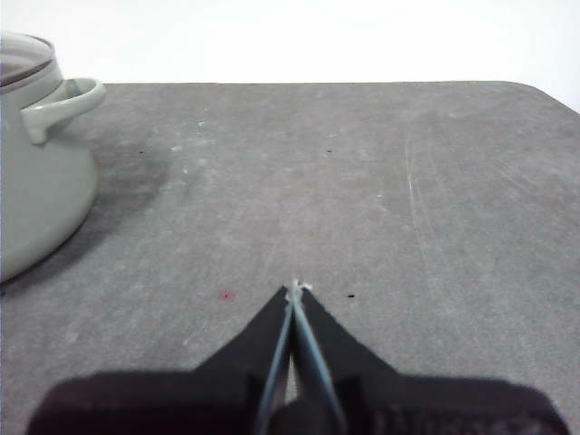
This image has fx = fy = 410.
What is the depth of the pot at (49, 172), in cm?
31.2
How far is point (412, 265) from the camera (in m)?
0.320
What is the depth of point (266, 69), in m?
0.695
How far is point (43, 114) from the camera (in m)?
0.265
